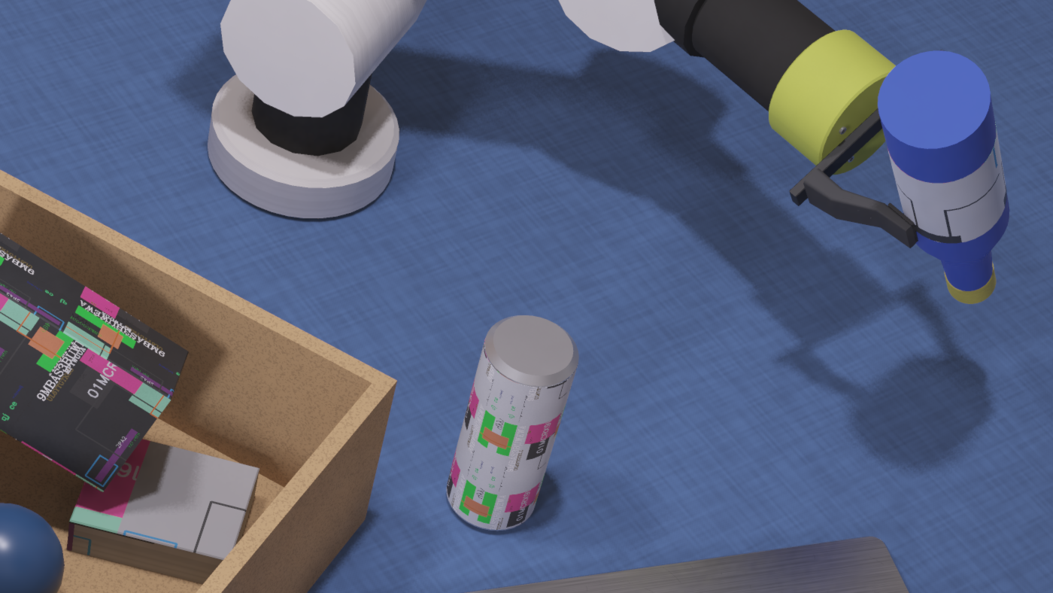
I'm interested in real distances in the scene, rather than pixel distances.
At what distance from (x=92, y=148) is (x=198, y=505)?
32.2 cm

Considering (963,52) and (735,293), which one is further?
(963,52)

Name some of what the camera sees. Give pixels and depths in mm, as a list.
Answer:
- can [511,421]: 1407 mm

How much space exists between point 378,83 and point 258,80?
177mm

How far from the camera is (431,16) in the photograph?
1.795 meters

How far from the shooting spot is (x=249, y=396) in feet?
4.705

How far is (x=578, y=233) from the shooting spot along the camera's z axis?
166.9cm

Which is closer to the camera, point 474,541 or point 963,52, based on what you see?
point 474,541

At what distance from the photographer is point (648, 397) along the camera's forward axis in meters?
1.577

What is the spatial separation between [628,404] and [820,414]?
0.125m

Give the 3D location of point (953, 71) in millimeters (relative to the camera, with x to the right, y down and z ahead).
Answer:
(229, -121, 1369)

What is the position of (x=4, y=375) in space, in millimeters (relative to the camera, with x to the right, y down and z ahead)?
(-278, 42, 1355)

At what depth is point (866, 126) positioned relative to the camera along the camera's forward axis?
1492mm

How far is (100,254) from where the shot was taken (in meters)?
1.423

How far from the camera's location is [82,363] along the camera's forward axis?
1.349m

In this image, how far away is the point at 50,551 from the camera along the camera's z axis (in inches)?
52.62

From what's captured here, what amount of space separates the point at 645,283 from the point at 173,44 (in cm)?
36.3
